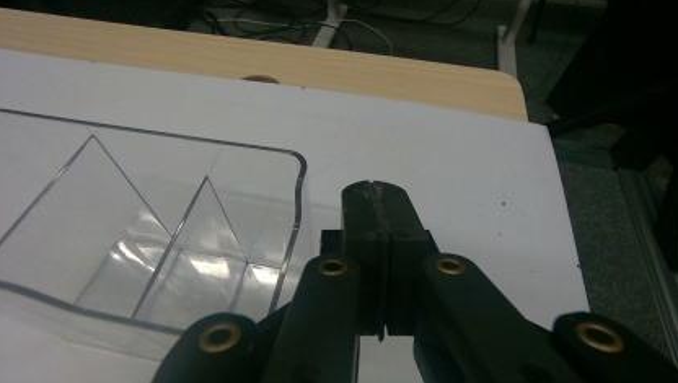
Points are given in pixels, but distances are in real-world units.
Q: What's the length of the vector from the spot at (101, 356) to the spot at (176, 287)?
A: 4.5cm
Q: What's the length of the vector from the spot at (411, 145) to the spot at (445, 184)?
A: 4.0cm
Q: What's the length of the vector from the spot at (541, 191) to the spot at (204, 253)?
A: 22.1cm
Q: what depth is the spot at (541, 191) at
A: 23.7cm
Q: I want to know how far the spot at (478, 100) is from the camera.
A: 32.3cm
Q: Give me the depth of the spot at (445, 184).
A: 24.0cm
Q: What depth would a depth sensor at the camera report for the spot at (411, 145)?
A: 26.0cm
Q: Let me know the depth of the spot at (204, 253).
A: 21.1cm
